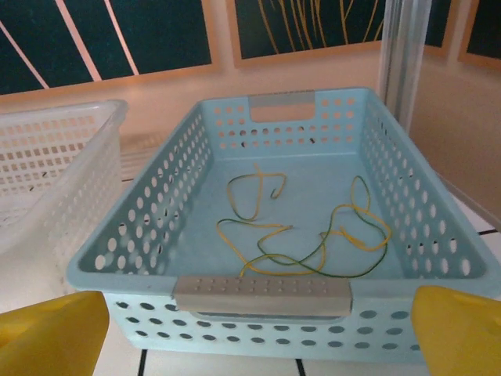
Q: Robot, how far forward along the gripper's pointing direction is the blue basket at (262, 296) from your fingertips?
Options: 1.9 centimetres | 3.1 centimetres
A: 3.1 centimetres
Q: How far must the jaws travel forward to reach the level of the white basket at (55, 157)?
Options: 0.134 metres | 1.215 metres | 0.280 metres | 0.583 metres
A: 0.280 metres
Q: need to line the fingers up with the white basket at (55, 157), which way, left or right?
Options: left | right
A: left
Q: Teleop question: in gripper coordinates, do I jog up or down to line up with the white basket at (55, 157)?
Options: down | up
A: down
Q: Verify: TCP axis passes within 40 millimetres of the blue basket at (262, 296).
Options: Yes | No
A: Yes
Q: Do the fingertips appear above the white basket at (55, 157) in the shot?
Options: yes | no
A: no
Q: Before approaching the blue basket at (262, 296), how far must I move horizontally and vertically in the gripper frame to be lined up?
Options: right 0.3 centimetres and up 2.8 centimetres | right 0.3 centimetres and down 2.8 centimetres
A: right 0.3 centimetres and down 2.8 centimetres
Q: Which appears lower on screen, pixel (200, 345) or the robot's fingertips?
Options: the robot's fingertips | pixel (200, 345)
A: pixel (200, 345)
